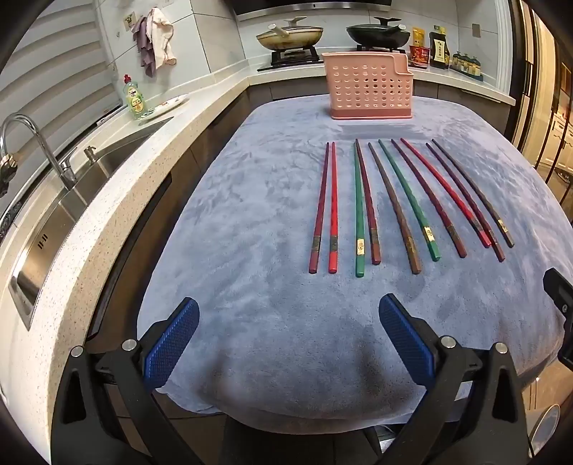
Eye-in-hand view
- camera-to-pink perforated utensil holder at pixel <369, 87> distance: 344 millimeters
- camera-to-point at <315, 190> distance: 271 millimeters
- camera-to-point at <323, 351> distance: 151 millimeters
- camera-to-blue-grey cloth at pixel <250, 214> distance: 265 millimeters
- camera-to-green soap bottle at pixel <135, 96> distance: 626 millimeters
